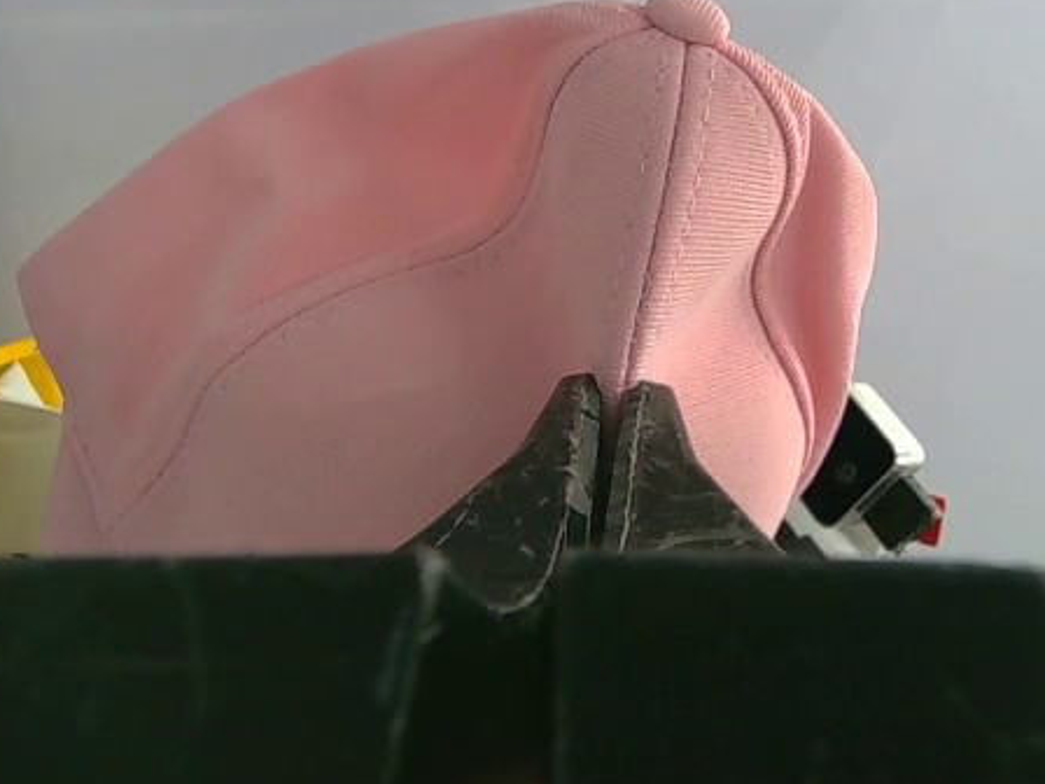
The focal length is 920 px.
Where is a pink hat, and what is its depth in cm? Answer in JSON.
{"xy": [309, 323], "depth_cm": 15.8}
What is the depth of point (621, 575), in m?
0.035
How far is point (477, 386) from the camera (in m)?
0.154
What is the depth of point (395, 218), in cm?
16.5
